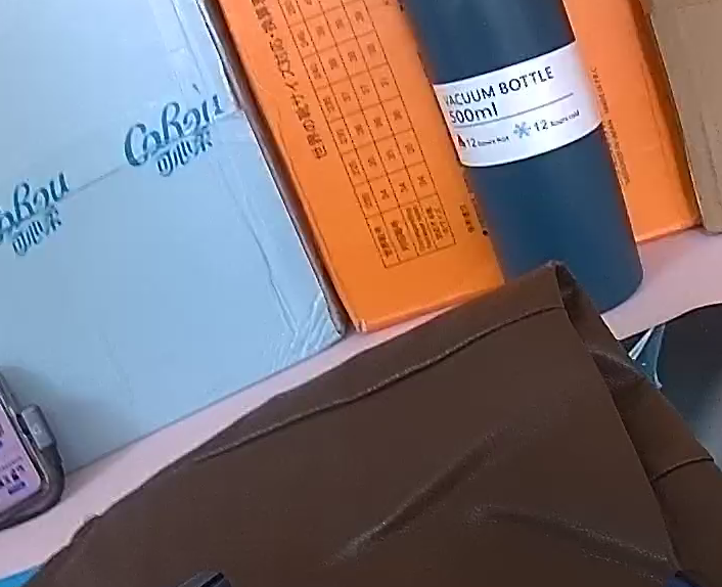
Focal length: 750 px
range to the orange box near (x=307, y=57)	37.7 cm
pixel of the dark blue vacuum bottle	(x=500, y=65)
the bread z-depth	Not in view
dist the spot at pixel (x=106, y=492) to the spot at pixel (x=89, y=194)	15.4 cm
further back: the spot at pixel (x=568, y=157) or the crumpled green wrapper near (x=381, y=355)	Not in view
